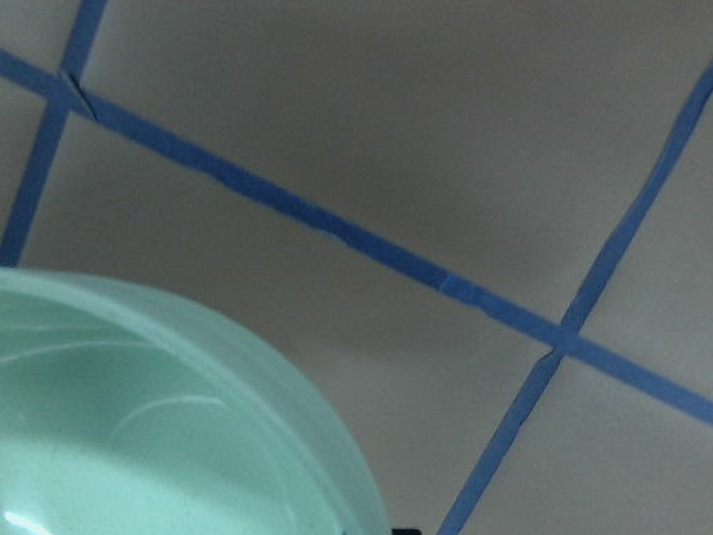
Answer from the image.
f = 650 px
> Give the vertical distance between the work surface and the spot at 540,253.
0.0 inches
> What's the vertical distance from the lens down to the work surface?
11.1 inches
